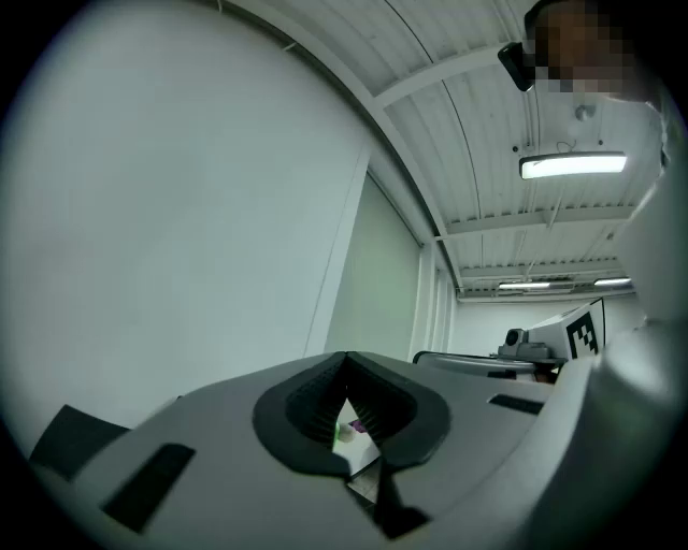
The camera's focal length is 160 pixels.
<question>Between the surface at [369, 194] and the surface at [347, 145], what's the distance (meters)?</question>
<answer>around 0.544 m</answer>
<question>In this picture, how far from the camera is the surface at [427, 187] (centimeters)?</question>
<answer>around 151.7 cm</answer>
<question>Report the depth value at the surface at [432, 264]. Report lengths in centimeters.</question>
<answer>around 216.2 cm</answer>
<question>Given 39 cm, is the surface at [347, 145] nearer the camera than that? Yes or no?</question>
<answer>no</answer>
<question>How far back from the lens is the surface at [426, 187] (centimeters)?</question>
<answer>around 151.9 cm</answer>
